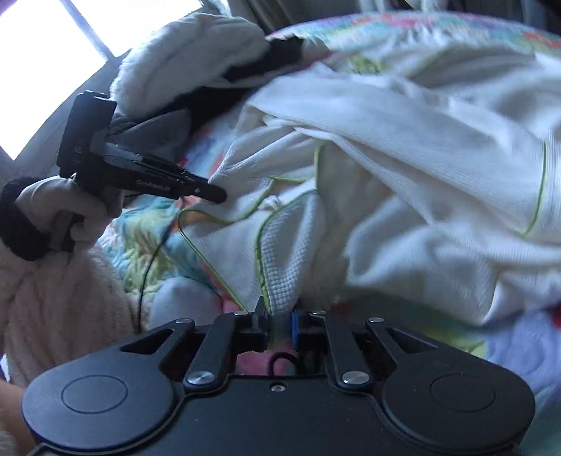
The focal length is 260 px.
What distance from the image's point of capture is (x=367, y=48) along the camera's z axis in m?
0.439

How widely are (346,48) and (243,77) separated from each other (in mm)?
264

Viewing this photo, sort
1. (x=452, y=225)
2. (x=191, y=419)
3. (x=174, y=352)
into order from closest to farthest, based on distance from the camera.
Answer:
1. (x=191, y=419)
2. (x=174, y=352)
3. (x=452, y=225)

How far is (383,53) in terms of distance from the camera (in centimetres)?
38.5

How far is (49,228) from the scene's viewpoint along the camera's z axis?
0.209 m

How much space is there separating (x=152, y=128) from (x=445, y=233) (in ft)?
1.754

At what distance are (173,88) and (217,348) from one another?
582mm

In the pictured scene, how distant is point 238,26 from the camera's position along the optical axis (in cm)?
45.4

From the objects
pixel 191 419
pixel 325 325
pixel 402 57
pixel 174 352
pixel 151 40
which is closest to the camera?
pixel 191 419

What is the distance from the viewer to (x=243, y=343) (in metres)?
0.095

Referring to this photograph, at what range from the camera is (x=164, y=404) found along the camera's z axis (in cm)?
4.6

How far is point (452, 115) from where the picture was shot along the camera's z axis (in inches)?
8.54

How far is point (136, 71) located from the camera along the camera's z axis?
0.443 meters

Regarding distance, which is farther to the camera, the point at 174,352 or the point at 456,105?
the point at 456,105

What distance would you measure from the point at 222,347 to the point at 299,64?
58.5 cm

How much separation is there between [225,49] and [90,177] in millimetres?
441

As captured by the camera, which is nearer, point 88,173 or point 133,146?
point 88,173

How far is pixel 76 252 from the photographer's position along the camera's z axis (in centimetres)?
23.6

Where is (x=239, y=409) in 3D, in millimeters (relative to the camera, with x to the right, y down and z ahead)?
(-8, 35, 49)

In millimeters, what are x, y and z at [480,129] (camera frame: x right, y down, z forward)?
(217, -122, 194)

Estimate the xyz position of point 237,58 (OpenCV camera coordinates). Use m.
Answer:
(-0.081, -0.401, 0.461)

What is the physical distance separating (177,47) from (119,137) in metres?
0.239

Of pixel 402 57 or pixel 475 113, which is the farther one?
pixel 402 57
